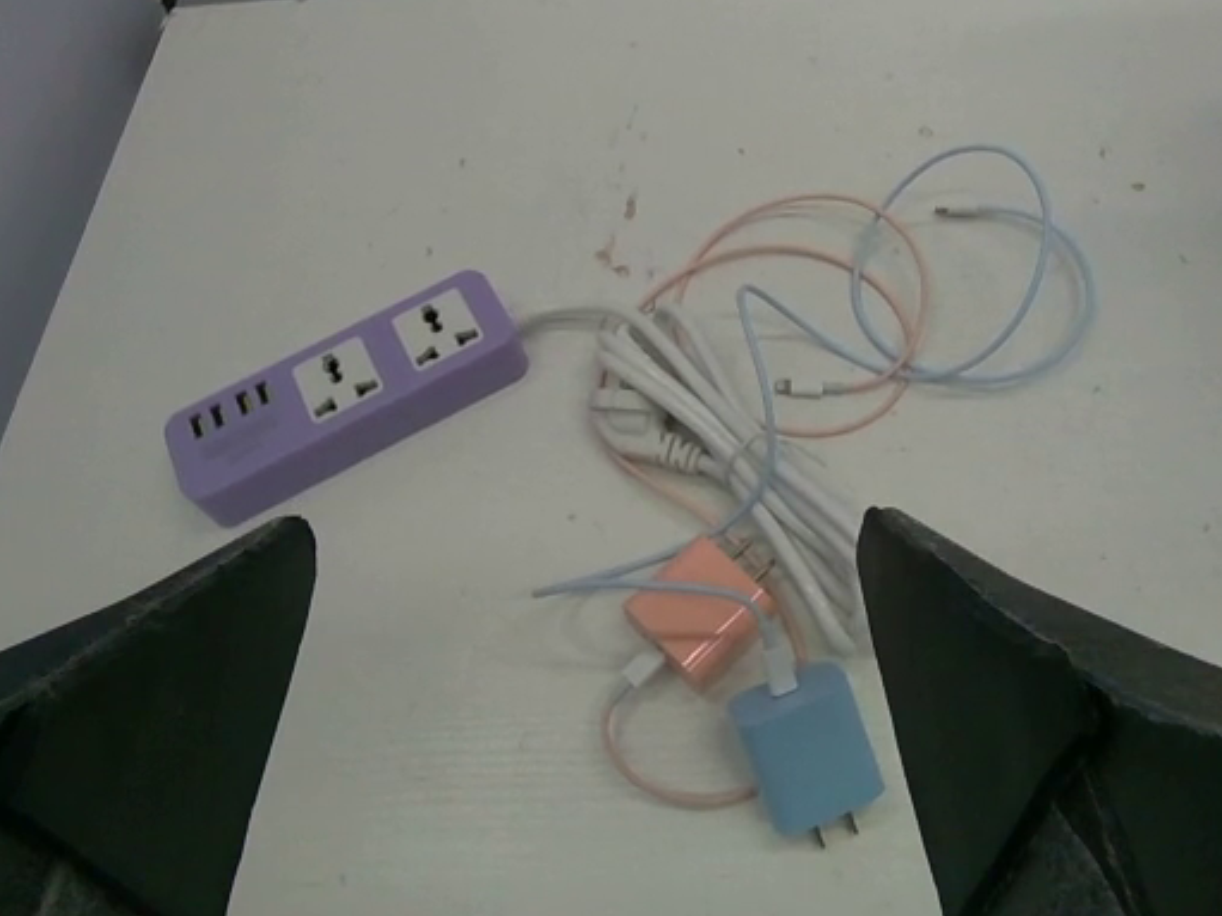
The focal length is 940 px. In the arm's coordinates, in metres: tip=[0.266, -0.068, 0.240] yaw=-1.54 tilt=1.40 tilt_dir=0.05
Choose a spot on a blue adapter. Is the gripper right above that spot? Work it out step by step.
Blue adapter: at (809, 749)
Spot straight below the gripper: (679, 771)
Gap right in the image ≈ 0.045 m
Gap up in the image ≈ 0.001 m
Image right, in the arm's axes = (cos(yaw), sin(yaw)) = (cos(-1.54), sin(-1.54)) = (0.031, -1.000)
Image up, in the arm's axes = (-sin(yaw), cos(yaw)) = (1.000, 0.031)
Move = gap right * image right + gap up * image up = 0.045 * (0.031, -1.000) + 0.001 * (1.000, 0.031) = (0.002, -0.045) m
New position = tip + move = (0.266, -0.068) + (0.002, -0.045) = (0.268, -0.113) m
Distance to move = sqrt(0.002^2 + (-0.045)^2) = 0.045 m
Lined up (within 0.02 m)? 0.045 >= 0.02, so no
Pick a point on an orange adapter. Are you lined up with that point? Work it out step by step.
Orange adapter: at (692, 618)
Spot straight below the gripper: (679, 771)
Gap right in the image ≈ 0.008 m
Gap up in the image ≈ 0.050 m
Image right, in the arm's axes = (cos(yaw), sin(yaw)) = (cos(-1.54), sin(-1.54)) = (0.031, -1.000)
Image up, in the arm's axes = (-sin(yaw), cos(yaw)) = (1.000, 0.031)
Move = gap right * image right + gap up * image up = 0.008 * (0.031, -1.000) + 0.050 * (1.000, 0.031) = (0.050, -0.006) m
New position = tip + move = (0.266, -0.068) + (0.050, -0.006) = (0.316, -0.074) m
Distance to move = sqrt(0.050^2 + (-0.006)^2) = 0.050 m
Lined up (within 0.02 m)? 0.050 >= 0.02, so no
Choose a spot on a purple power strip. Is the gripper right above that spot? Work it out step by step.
Purple power strip: at (350, 391)
Spot straight below the gripper: (679, 771)
Gap right in the image ≈ -0.139 m
Gap up in the image ≈ 0.153 m
Image right, in the arm's axes = (cos(yaw), sin(yaw)) = (cos(-1.54), sin(-1.54)) = (0.031, -1.000)
Image up, in the arm's axes = (-sin(yaw), cos(yaw)) = (1.000, 0.031)
Move = gap right * image right + gap up * image up = -0.139 * (0.031, -1.000) + 0.153 * (1.000, 0.031) = (0.149, 0.144) m
New position = tip + move = (0.266, -0.068) + (0.149, 0.144) = (0.415, 0.076) m
Distance to move = sqrt(0.149^2 + 0.144^2) = 0.207 m
Lined up (within 0.02 m)? 0.207 >= 0.02, so no
